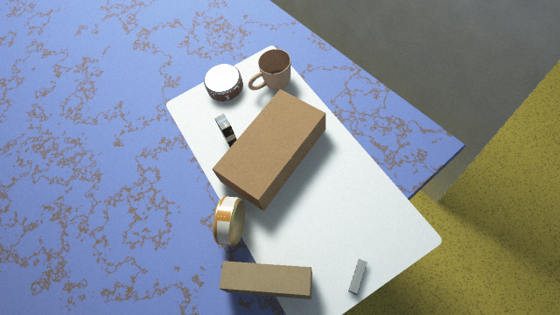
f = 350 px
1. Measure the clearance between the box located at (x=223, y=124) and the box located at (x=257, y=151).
approx. 2.1 centimetres
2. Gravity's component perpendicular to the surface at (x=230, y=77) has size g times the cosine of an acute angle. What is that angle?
approx. 0°
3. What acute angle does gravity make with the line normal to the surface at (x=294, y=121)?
approx. 0°
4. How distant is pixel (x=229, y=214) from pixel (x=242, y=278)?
approx. 10.4 centimetres
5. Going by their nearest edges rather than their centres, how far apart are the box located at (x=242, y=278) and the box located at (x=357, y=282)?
approx. 6.1 centimetres
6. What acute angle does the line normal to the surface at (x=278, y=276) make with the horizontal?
approx. 90°
